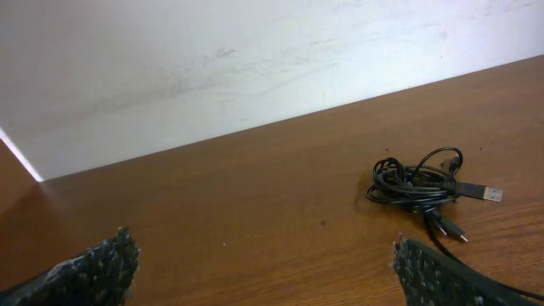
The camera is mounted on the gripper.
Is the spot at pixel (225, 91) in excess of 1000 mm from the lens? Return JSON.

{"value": false}

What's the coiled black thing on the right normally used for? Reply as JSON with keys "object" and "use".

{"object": "USB cable", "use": "connecting devices for charging or data transfer"}

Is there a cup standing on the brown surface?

No, there's no cup on the surface.

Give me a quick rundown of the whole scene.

A brown wood-look surface runs up to a plain whitish wall at the back. A bundled black cable sits on the right side, and the dark textured gripper fingers show at the bottom left and bottom right. The rest of the surface is mostly bare.

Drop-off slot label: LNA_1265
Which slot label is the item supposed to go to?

It should go to the slot labelled LNA_1265.

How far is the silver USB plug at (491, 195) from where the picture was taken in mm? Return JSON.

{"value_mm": 311}

